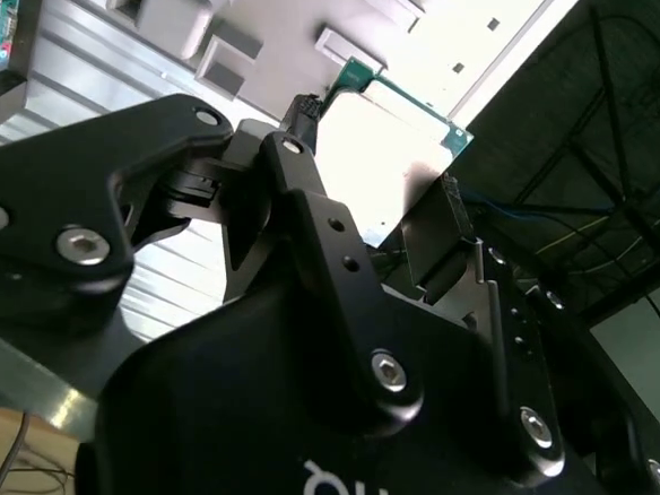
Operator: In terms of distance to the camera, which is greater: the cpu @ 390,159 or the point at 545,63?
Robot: The point at 545,63 is the more distant one.
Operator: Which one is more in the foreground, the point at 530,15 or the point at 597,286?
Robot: The closer one is the point at 530,15.
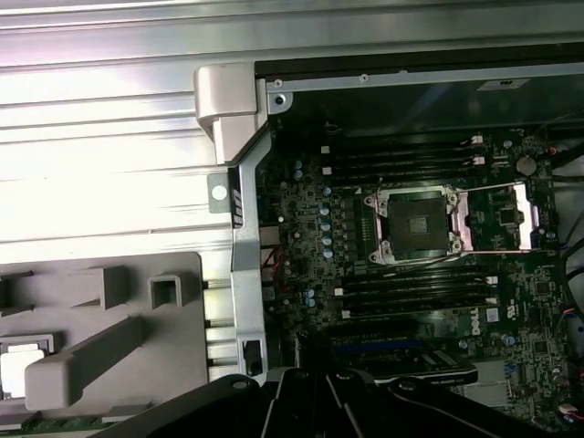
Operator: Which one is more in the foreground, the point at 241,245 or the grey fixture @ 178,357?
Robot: The closer one is the point at 241,245.
